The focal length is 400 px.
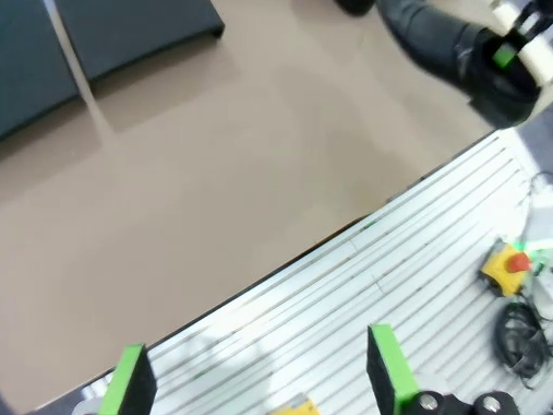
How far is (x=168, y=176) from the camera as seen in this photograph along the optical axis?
529mm

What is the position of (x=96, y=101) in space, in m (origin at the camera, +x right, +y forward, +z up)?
(-0.269, 0.542, 0.165)

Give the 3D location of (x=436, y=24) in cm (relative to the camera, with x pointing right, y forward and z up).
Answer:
(22.0, 47.2, 25.1)

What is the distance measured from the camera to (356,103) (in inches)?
24.14

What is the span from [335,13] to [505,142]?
0.51 metres

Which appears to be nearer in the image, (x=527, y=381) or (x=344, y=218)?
(x=344, y=218)

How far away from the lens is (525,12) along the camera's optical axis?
36.5 cm

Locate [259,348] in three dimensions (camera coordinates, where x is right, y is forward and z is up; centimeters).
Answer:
(-2.7, 61.9, -23.1)

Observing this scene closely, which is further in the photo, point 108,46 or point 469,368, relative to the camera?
point 469,368

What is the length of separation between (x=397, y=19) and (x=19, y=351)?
0.70 m

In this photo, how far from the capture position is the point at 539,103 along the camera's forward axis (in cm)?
109.4

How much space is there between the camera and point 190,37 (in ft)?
1.74

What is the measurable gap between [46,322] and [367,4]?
727mm

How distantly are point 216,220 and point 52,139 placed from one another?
0.28 m

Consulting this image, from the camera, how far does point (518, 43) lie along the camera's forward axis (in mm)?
389

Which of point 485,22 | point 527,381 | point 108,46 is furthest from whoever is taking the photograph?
point 485,22

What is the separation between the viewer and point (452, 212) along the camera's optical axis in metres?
0.75

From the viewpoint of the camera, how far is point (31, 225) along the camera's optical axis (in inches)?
18.76

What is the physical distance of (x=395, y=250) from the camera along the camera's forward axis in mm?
703

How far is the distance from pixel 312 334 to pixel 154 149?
15.37 inches

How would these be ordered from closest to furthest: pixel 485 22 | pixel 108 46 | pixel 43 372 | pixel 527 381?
1. pixel 43 372
2. pixel 108 46
3. pixel 527 381
4. pixel 485 22

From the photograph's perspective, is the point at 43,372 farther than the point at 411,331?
No

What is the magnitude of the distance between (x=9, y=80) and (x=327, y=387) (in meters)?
0.69
